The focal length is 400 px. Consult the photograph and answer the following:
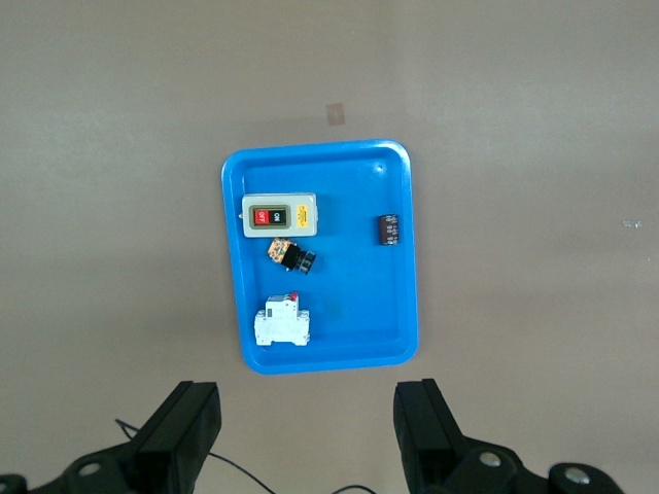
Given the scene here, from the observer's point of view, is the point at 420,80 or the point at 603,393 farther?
the point at 603,393

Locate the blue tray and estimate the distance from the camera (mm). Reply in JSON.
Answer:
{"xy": [397, 248], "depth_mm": 586}

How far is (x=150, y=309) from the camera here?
609 mm

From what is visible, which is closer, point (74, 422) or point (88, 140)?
point (88, 140)

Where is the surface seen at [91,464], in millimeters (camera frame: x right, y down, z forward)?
(-73, 64, 119)

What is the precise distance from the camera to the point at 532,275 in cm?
60.7

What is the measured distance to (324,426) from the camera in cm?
64.6

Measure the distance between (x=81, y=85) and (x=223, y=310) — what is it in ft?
1.230

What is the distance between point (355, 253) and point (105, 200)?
0.375 meters

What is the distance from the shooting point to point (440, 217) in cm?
58.9

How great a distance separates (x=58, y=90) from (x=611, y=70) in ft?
2.545

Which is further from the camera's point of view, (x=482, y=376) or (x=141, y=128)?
(x=482, y=376)

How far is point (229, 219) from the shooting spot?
0.556 meters

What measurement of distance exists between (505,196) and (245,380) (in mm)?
487

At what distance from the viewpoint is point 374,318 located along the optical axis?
614 millimetres

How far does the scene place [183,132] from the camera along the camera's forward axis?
1.852 feet

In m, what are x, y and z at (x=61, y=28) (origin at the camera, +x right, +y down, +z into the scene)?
(-0.370, -0.304, 0.539)

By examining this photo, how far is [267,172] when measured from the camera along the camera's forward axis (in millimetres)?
574
